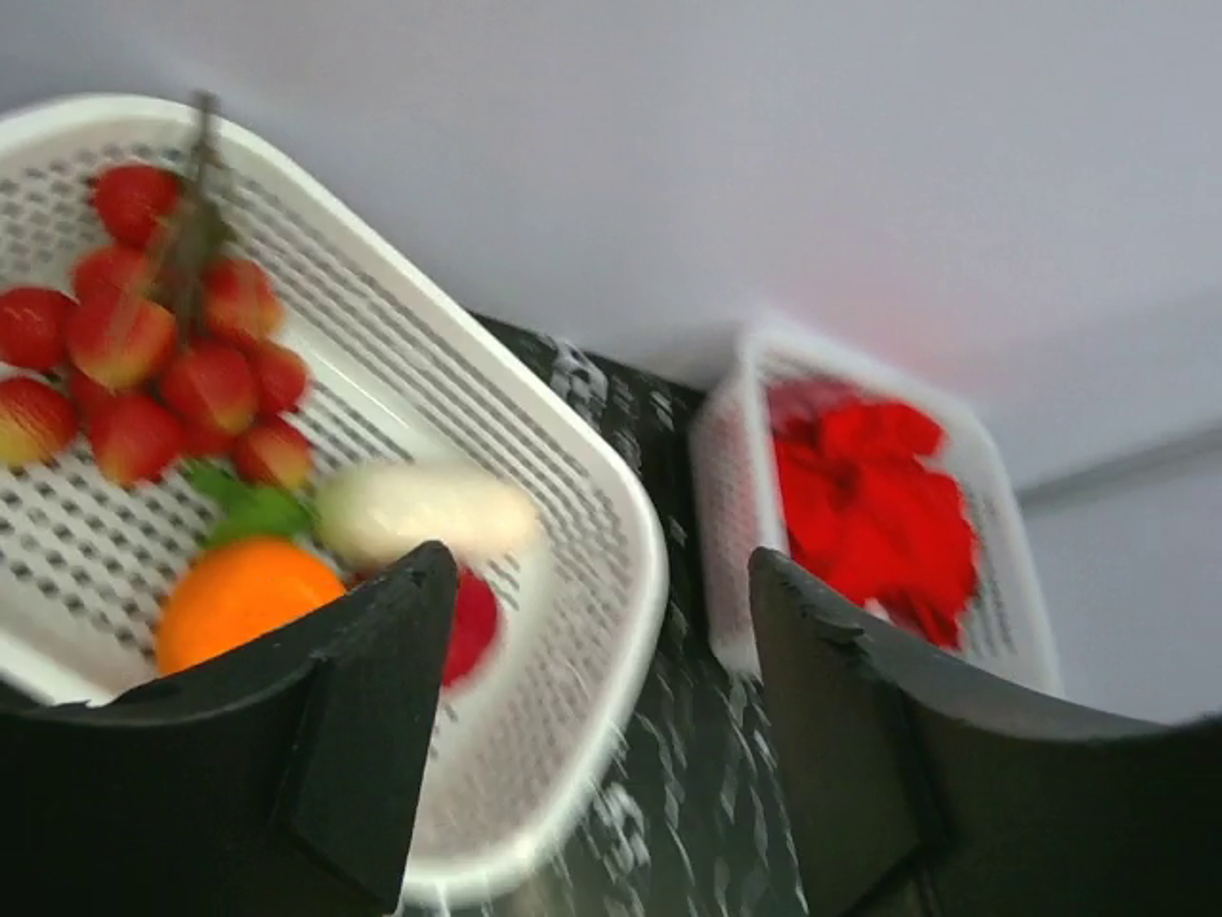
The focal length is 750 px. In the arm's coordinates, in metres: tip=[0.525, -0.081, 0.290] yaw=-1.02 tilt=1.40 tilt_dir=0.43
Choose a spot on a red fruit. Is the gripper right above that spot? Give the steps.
Red fruit: pixel (35, 415)
Spot straight below the gripper: (254, 727)
Error right in the picture ≈ -0.121 m
Error up in the picture ≈ 0.106 m
Picture right, in the arm's axes = (cos(yaw), sin(yaw)) = (cos(-1.02), sin(-1.02)) = (0.523, -0.852)
Picture up, in the arm's axes = (-sin(yaw), cos(yaw)) = (0.852, 0.523)
Move = error right * picture right + error up * picture up = -0.121 * (0.523, -0.852) + 0.106 * (0.852, 0.523) = (0.027, 0.159) m
New position = tip + move = (0.525, -0.081) + (0.027, 0.159) = (0.552, 0.078) m
Length of the move = sqrt(0.027^2 + 0.159^2) = 0.161 m
Lined up (within 0.02 m)? 0.161 >= 0.02, so no
